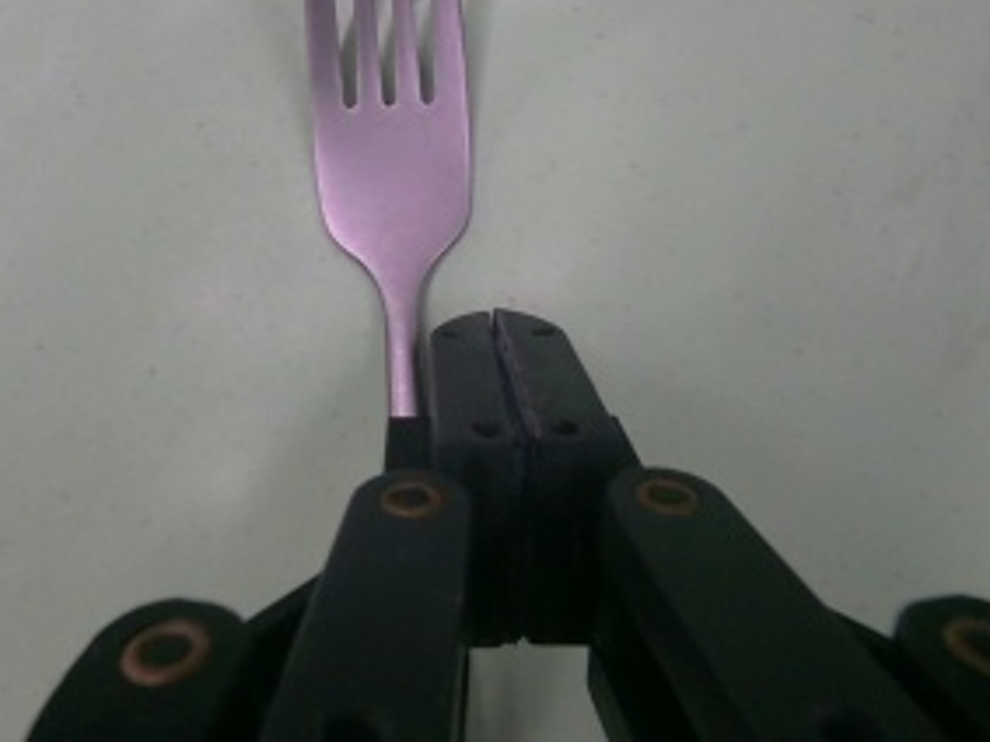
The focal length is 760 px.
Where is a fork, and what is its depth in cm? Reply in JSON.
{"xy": [390, 166], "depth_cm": 11.8}
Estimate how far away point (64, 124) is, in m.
0.119
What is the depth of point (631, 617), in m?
0.067
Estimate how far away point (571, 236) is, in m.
0.117
